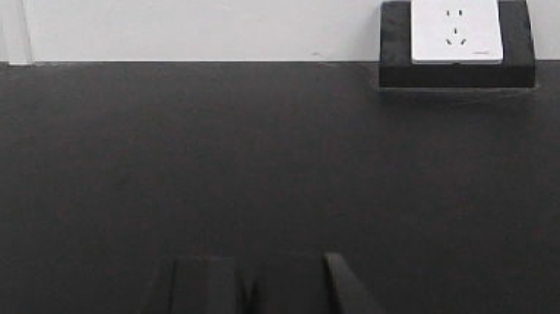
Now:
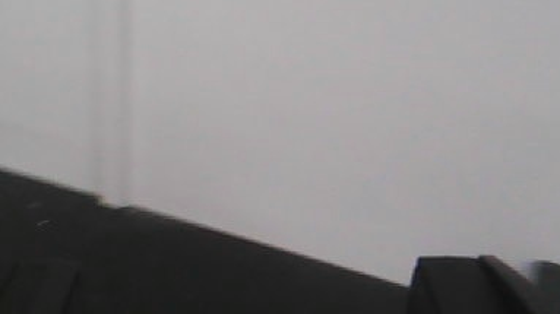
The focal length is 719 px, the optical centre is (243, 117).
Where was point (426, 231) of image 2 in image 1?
[294, 10]
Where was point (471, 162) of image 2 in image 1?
out of view
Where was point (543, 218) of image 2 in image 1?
out of view
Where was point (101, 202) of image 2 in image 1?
[10, 63]
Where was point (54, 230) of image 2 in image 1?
out of view
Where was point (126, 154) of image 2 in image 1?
[22, 13]
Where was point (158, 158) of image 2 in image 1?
[52, 9]
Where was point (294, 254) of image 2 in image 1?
[190, 62]
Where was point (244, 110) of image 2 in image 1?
out of view
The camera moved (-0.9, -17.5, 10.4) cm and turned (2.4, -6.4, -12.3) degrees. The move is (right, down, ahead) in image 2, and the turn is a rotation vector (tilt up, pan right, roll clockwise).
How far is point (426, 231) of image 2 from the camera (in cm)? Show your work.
In image 1: (294, 10)
Lens distortion: small
Without the rotation = (294, 10) rotated by (-2.4, 6.4, 12.3) degrees = (393, 61)
Parallax in y = 61 - 231 = -170 px
Pixels from centre = 61 - 117 = -56 px
Depth = (focal length · move down - pixels from centre · move ahead) / parallax = (719 · (-17.5) - (-56) · 10.4) / (-170) = (-12582.5 - (-582.4)) / (-170) = -12000.1 / (-170) = 70.6 cm
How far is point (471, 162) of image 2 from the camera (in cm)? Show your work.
In image 1: out of view, so can't triangulate
Estimated depth ≈ 67.0 cm
